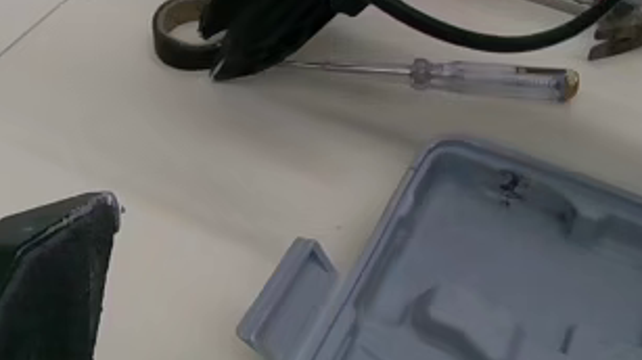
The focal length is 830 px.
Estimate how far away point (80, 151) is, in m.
0.336
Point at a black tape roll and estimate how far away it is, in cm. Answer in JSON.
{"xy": [185, 55], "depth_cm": 36.4}
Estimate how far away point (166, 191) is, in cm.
32.0
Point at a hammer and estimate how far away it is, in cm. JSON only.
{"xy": [634, 21], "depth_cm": 37.2}
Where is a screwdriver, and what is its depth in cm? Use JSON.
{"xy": [459, 76], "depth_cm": 35.6}
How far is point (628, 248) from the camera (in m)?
0.291
